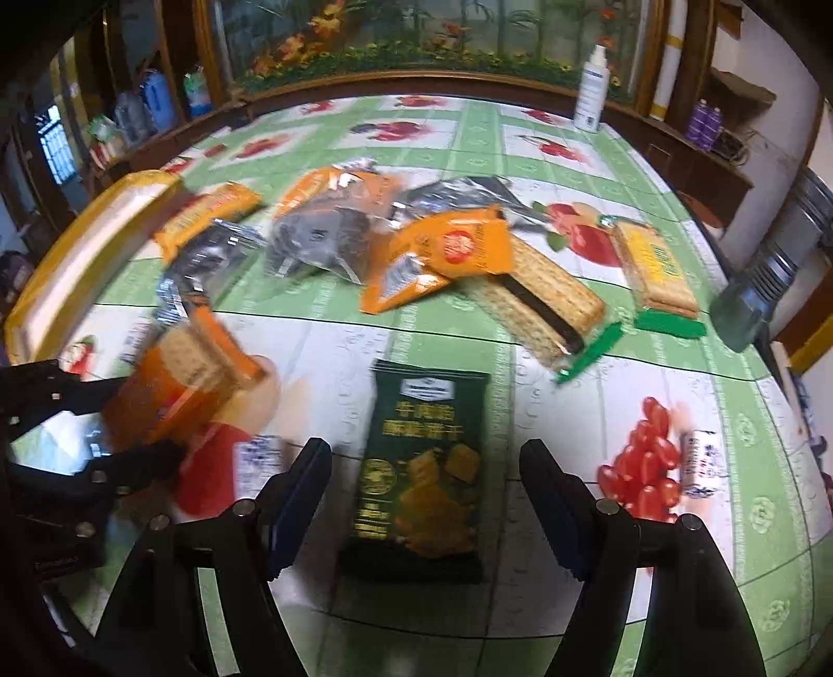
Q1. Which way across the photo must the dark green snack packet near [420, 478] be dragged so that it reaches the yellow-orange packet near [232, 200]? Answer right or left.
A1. Left

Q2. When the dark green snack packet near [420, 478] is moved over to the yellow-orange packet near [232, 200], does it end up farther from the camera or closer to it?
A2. Farther

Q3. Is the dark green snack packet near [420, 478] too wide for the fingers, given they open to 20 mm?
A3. Yes

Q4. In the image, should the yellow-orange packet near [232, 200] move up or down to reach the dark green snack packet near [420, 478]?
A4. Down

